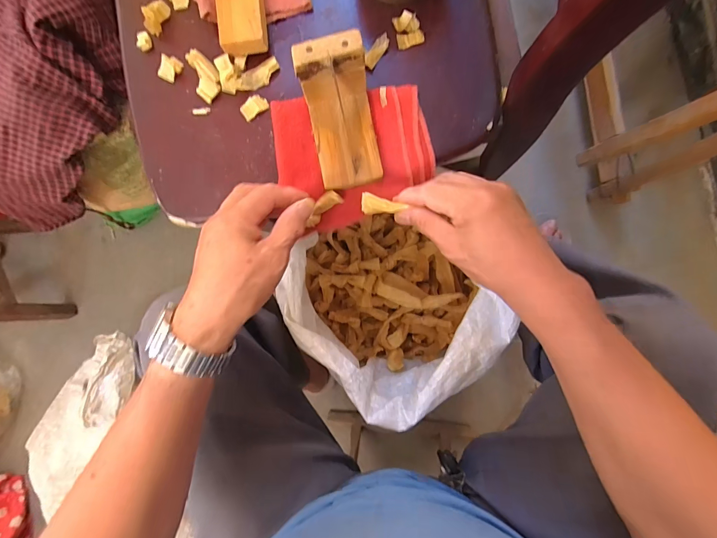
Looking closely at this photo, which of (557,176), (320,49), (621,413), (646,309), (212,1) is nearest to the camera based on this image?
(621,413)

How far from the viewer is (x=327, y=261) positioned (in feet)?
1.794

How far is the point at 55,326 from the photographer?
0.843 m

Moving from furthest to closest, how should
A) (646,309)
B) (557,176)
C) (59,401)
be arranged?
(557,176)
(59,401)
(646,309)

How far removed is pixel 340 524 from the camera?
29.5 centimetres

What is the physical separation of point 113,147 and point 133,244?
362mm

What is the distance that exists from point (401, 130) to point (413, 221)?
0.370 ft

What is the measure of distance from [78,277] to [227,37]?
80.5 centimetres

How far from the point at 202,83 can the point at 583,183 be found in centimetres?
73.2

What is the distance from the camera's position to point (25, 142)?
482 mm

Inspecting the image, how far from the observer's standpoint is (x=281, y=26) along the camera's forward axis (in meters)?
0.382

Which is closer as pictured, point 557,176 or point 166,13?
point 166,13

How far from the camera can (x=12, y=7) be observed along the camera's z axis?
468mm

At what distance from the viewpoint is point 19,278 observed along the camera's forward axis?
85.7 centimetres

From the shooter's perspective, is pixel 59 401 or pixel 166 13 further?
pixel 59 401

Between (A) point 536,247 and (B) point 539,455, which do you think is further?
(B) point 539,455

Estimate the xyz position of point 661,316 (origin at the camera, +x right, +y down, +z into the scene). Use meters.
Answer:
(0.271, 0.043, 0.316)

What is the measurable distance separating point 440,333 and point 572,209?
0.444m

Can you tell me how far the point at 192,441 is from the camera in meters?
0.266

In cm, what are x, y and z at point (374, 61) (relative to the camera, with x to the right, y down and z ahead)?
(1.7, -21.8, 37.1)

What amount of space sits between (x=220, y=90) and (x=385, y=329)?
1.276ft

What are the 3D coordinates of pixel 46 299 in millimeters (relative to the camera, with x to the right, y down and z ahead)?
(-757, 74, 857)

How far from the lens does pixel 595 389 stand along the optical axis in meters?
0.249
